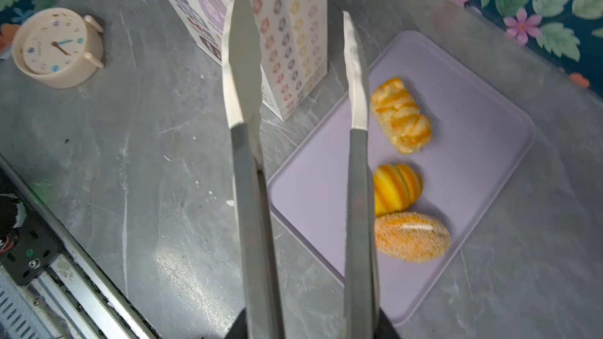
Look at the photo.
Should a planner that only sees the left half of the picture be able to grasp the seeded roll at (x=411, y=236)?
no
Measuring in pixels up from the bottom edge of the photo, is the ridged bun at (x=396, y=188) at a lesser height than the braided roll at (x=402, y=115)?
yes
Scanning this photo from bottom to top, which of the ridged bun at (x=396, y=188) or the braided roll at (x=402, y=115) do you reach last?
the braided roll
